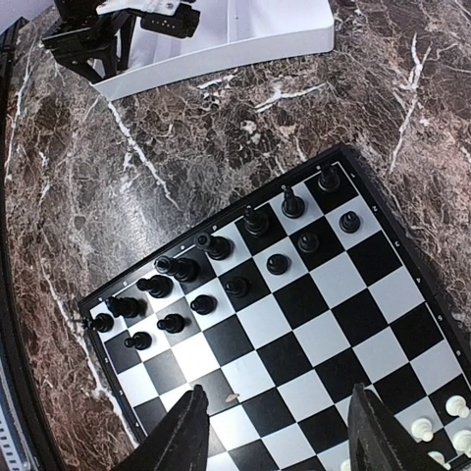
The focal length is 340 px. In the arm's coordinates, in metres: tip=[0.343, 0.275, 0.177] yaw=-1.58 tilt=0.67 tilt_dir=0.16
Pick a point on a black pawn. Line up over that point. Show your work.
Black pawn: at (159, 285)
Where the gripper would land: (306, 350)
Offset right in the image ≈ -0.113 m
Offset up in the image ≈ 0.048 m
Image right, in the arm's axes = (cos(yaw), sin(yaw)) = (cos(-1.58), sin(-1.58)) = (-0.009, -1.000)
Image up, in the arm's axes = (-sin(yaw), cos(yaw)) = (1.000, -0.009)
Move = offset right × image right + offset up × image up = -0.113 × (-0.009, -1.000) + 0.048 × (1.000, -0.009) = (0.049, 0.113) m
Goal = tip + move = (0.343, 0.275) + (0.049, 0.113) = (0.392, 0.388) m
Length of the move = √(0.049² + 0.113²) = 0.123 m
Lined up before the move (within 0.02 m)? 0.123 ≥ 0.02, so no
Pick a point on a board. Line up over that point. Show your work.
Board: at (355, 313)
Where the gripper would land: (306, 350)
Offset right in the image ≈ 0.037 m
Offset up in the image ≈ 0.026 m
Image right, in the arm's axes = (cos(yaw), sin(yaw)) = (cos(-1.58), sin(-1.58)) = (-0.009, -1.000)
Image up, in the arm's axes = (-sin(yaw), cos(yaw)) = (1.000, -0.009)
Move = offset right × image right + offset up × image up = 0.037 × (-0.009, -1.000) + 0.026 × (1.000, -0.009) = (0.026, -0.037) m
Goal = tip + move = (0.343, 0.275) + (0.026, -0.037) = (0.369, 0.238) m
Length of the move = √(0.026² + (-0.037)²) = 0.045 m
Lined up before the move (within 0.02 m)? 0.045 ≥ 0.02, so no
